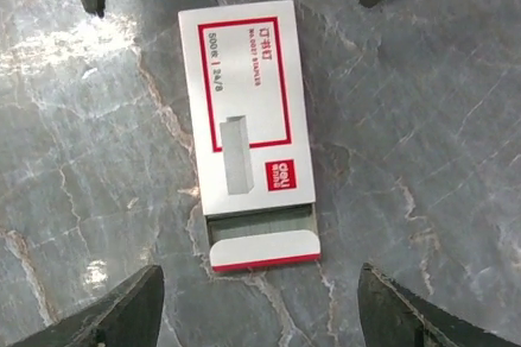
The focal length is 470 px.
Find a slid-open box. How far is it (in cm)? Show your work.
Pixel: (240, 48)
Endpoints: (235, 6), (267, 264)
Apparent size = √((267 - 235)² + (264 - 6)²) = 260 px
Actual size ≈ 8.7 cm
Depth = focal length × actual size / apparent size = 470 × 8.7 / 260 = 15.7 cm
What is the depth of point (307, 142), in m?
0.159
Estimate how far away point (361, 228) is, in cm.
17.2
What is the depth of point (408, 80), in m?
0.170
